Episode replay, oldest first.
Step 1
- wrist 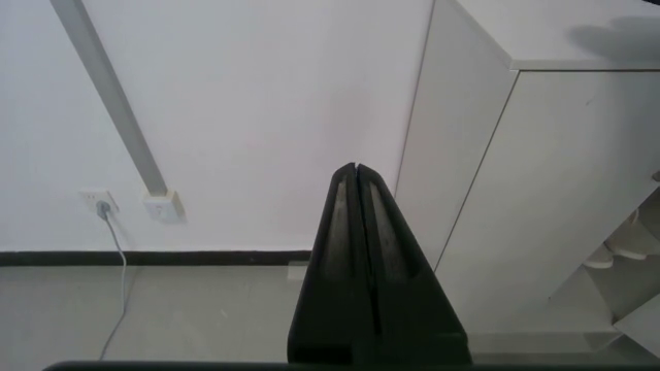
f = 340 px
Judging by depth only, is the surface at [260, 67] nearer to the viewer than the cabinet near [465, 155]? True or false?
False.
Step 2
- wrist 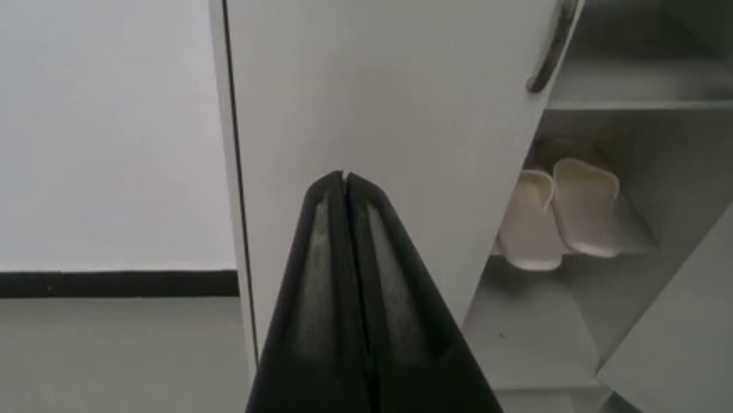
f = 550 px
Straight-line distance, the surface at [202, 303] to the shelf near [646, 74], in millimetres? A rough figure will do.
722 millimetres.
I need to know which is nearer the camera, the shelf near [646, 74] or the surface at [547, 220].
The shelf near [646, 74].
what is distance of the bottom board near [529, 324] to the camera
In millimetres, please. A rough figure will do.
831 millimetres.
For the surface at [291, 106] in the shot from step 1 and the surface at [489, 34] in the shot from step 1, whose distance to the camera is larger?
The surface at [291, 106] in the shot from step 1.
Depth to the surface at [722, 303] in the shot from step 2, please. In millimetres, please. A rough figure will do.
614 millimetres.
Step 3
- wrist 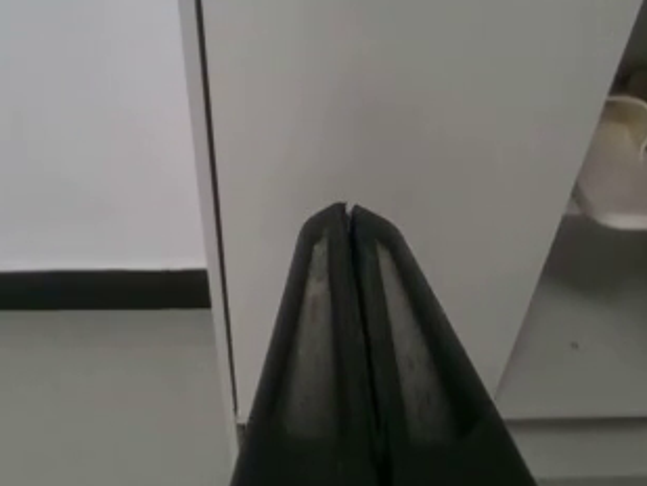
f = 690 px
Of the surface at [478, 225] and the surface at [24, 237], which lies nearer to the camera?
The surface at [478, 225].
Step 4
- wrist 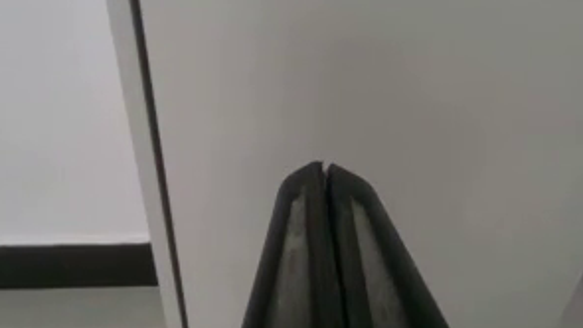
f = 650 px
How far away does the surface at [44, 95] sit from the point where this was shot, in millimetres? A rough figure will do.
572 millimetres.
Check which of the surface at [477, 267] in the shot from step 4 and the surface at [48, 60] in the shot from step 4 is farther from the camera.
The surface at [48, 60] in the shot from step 4.
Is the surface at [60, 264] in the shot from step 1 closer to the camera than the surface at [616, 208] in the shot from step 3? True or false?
False.
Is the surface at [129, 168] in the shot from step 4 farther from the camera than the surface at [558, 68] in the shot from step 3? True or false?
True.
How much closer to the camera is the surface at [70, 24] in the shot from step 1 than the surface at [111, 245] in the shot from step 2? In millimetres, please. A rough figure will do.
325 millimetres.
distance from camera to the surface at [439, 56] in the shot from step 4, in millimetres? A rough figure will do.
265 millimetres.
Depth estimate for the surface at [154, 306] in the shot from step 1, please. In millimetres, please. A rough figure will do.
891 millimetres.
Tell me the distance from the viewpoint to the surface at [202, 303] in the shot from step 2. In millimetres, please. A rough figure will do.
930 millimetres.
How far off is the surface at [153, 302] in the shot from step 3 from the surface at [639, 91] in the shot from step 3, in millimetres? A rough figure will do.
590 millimetres.
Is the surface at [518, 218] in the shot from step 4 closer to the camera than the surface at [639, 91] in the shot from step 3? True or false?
True.
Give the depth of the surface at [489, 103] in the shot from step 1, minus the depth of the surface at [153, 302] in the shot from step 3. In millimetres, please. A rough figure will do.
-530 millimetres.
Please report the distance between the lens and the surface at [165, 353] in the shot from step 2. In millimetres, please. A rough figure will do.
861 millimetres.
